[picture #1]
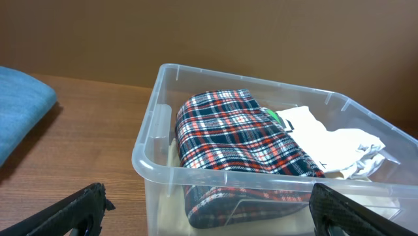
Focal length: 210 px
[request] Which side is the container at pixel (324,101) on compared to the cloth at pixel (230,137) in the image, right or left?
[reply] right
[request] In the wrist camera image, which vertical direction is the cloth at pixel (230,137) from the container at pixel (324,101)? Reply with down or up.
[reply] down
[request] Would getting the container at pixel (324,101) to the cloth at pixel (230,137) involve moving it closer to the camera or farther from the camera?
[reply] closer
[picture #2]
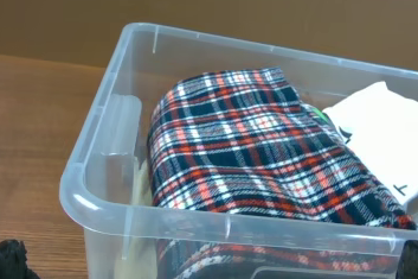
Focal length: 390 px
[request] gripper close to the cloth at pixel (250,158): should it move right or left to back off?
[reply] left
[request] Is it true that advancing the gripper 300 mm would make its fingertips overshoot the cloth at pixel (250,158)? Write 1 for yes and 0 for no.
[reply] 1
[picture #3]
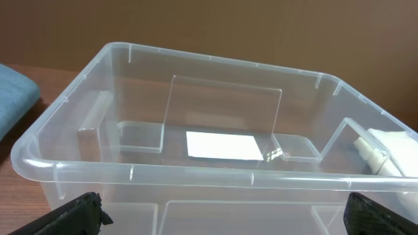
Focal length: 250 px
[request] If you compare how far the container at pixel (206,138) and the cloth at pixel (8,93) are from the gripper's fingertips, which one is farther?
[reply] the cloth
